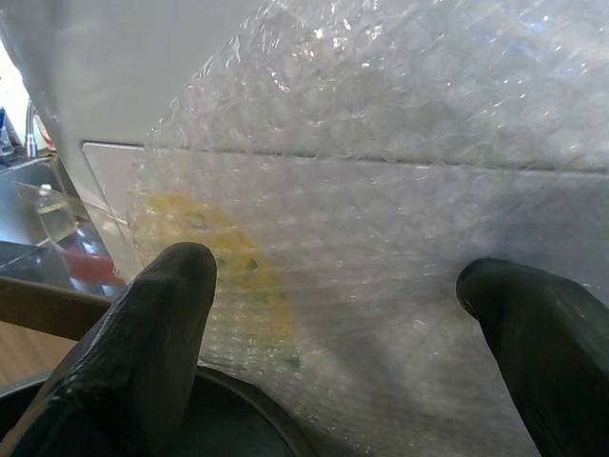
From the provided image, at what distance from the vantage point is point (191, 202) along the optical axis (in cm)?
12.9

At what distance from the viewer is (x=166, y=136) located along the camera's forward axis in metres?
0.124

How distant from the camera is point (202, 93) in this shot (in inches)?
4.31

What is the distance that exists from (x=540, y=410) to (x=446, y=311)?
0.143ft

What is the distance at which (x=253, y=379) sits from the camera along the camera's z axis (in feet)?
0.633

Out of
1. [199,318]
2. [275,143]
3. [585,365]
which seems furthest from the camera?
[275,143]

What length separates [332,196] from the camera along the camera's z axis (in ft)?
0.345

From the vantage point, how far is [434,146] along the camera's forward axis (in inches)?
3.49

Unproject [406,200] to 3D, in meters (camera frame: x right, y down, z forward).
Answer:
(0.024, -0.007, 0.097)

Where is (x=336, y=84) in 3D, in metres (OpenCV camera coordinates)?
(0.006, -0.034, 0.091)

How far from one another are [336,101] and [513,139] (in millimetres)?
41

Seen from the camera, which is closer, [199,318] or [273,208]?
[199,318]

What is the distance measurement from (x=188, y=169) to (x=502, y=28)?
94 millimetres

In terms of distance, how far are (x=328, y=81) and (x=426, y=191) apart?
36 millimetres

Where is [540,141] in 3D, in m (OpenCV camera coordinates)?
(0.049, -0.018, 0.082)

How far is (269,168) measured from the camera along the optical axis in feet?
0.358

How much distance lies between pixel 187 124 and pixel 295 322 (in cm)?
8.1

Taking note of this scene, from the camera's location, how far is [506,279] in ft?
0.270

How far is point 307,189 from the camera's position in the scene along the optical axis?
0.107 m

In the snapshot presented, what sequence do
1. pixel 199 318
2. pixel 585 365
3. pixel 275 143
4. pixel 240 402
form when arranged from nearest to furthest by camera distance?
pixel 585 365, pixel 199 318, pixel 275 143, pixel 240 402

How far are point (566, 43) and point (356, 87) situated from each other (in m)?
0.043

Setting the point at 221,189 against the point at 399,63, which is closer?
the point at 399,63

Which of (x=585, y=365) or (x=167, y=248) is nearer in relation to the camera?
(x=585, y=365)
